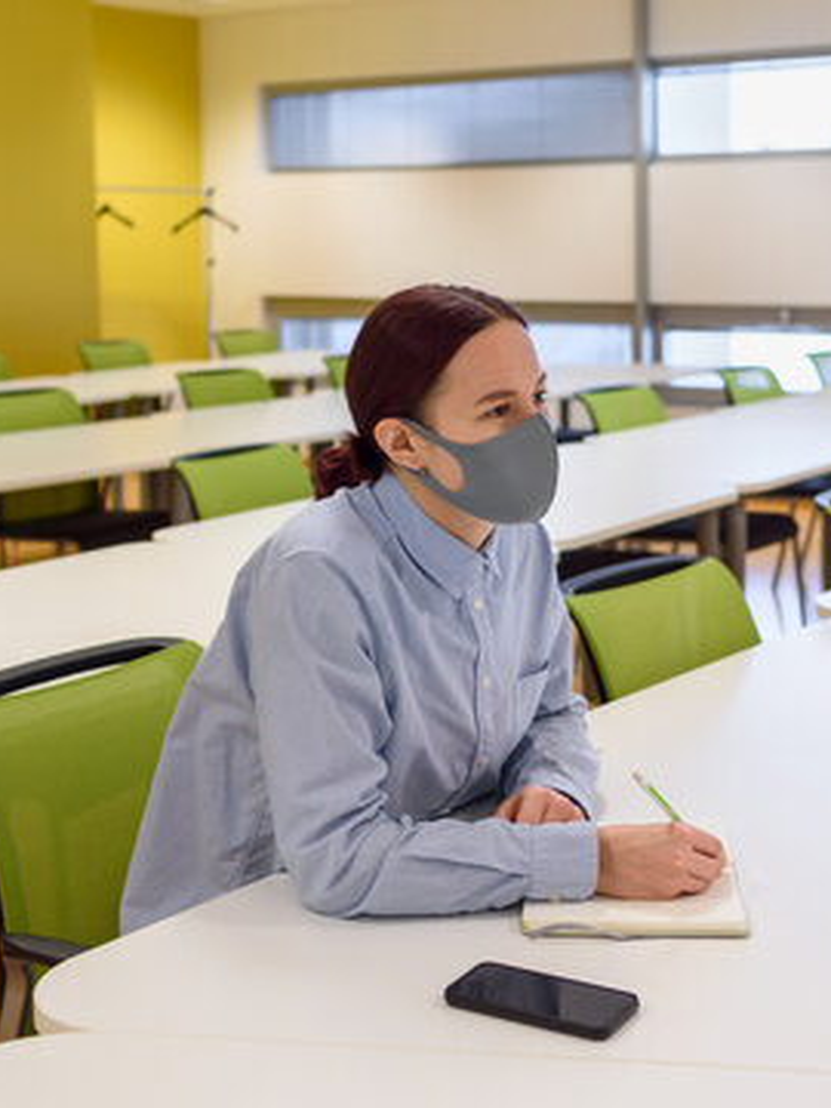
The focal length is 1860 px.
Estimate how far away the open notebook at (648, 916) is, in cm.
179.4
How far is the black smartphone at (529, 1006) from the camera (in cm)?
160.7
